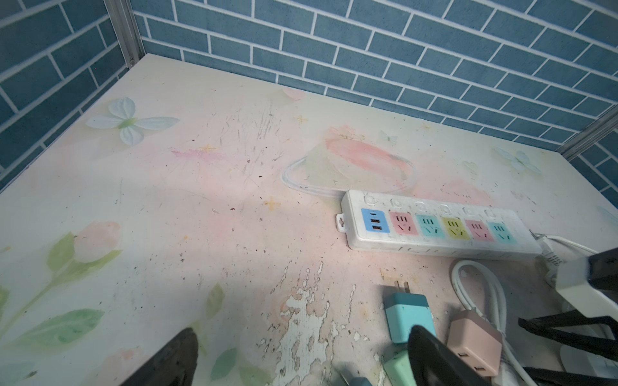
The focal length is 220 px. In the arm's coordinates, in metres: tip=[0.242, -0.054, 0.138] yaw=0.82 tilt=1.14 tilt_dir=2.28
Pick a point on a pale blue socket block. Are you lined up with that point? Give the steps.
Pale blue socket block: at (408, 312)
Spot straight below the gripper: (267, 360)
Gap right in the picture ≈ 0.144 m
Gap up in the picture ≈ 0.040 m
Picture right, in the arm's axes = (cos(yaw), sin(yaw)) = (cos(0.82), sin(0.82)) = (0.682, 0.731)
Picture up, in the arm's axes = (-sin(yaw), cos(yaw)) = (-0.731, 0.682)
Move = gap right · picture right + gap up · picture up = 0.144 · (0.682, 0.731) + 0.040 · (-0.731, 0.682) = (0.069, 0.133) m
New position = tip + move = (0.242, -0.054) + (0.069, 0.133) = (0.311, 0.079) m
Length of the move = √(0.069² + 0.133²) = 0.150 m
Lined up (within 0.02 m)? 0.150 ≥ 0.02, so no
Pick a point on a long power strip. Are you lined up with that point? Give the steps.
Long power strip: at (383, 221)
Spot straight below the gripper: (267, 360)
Gap right in the picture ≈ 0.135 m
Gap up in the picture ≈ 0.142 m
Picture right, in the arm's axes = (cos(yaw), sin(yaw)) = (cos(0.82), sin(0.82)) = (0.682, 0.731)
Picture up, in the arm's axes = (-sin(yaw), cos(yaw)) = (-0.731, 0.682)
Move = gap right · picture right + gap up · picture up = 0.135 · (0.682, 0.731) + 0.142 · (-0.731, 0.682) = (-0.012, 0.196) m
New position = tip + move = (0.242, -0.054) + (-0.012, 0.196) = (0.230, 0.142) m
Length of the move = √((-0.012)² + 0.196²) = 0.196 m
Lined up (within 0.02 m)? 0.196 ≥ 0.02, so no
